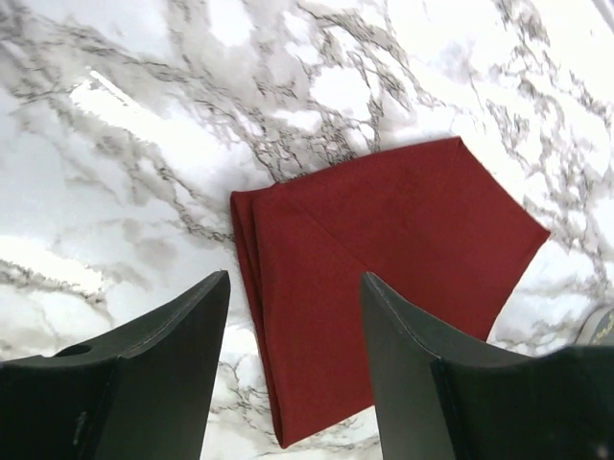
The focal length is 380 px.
Q1. How far back from the lens is the spot at column 107, row 34? In millimeters, please. Answer in JSON.
A1. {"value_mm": 237}

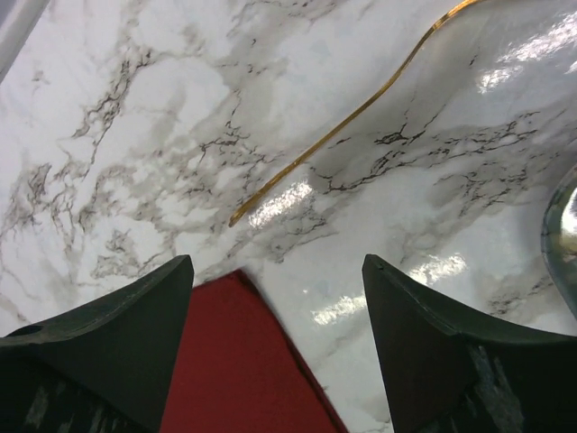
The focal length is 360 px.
Q2. How far back from the lens is the spot at column 401, row 279? In millimeters, please. Answer in JSON.
A2. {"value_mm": 114}

